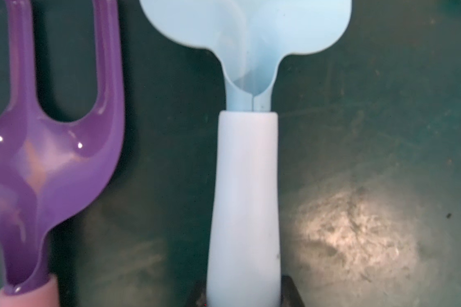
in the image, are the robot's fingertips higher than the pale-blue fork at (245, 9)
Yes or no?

No.

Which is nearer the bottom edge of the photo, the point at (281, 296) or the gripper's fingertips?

The point at (281, 296).

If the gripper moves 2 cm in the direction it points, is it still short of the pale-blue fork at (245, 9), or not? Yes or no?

Yes.

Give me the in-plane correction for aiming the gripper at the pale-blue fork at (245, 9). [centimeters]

0.1 to the right, 7.6 up

